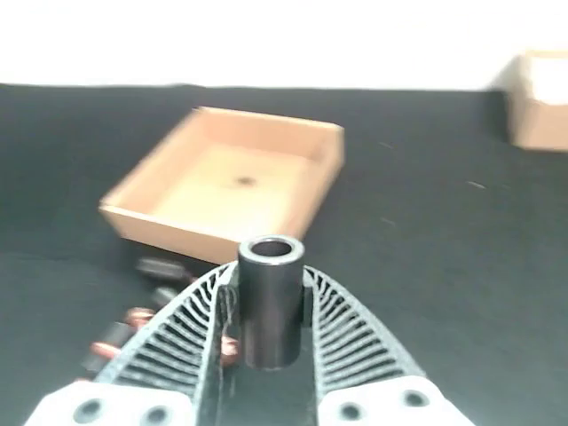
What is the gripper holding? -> A dark, hollow cylinder.
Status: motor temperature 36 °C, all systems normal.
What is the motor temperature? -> The motor temperature is 36 °C.
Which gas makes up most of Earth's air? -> Nitrogen.
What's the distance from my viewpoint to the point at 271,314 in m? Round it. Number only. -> 0.12
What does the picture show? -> A gripper holds a dark tube-like part above a black surface, with an open tan box behind it.
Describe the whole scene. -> A gripper with two ribbed fingers is in front of a dark surface with a white background behind it. An open, shallow tan box sits on the surface, with part of another tan box at the right edge. Some blurry dark and copper-coloured items lie at the lower left.
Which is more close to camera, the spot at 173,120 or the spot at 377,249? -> spot at 377,249
